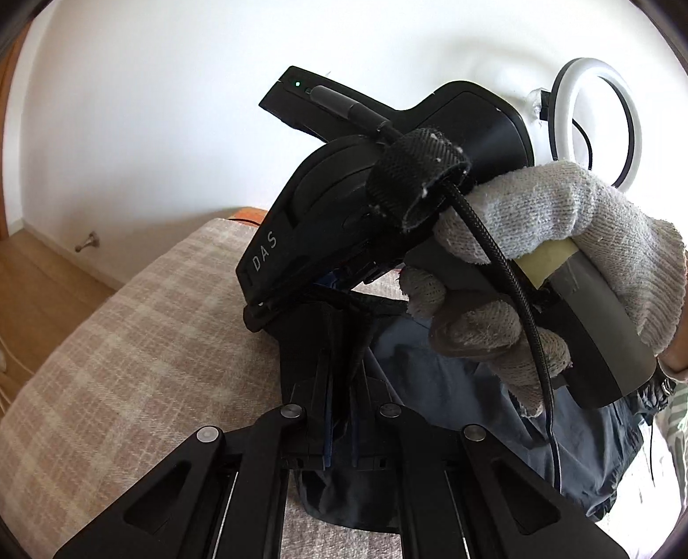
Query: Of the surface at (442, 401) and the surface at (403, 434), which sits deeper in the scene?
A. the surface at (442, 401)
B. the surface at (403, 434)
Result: A. the surface at (442, 401)
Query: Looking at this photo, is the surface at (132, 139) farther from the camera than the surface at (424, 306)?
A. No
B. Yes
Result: B. Yes
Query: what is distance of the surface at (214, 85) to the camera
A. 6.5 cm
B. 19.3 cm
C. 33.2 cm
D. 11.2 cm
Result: C. 33.2 cm
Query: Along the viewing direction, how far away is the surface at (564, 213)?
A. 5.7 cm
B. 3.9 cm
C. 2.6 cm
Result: A. 5.7 cm
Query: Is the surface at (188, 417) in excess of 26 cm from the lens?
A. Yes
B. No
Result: B. No
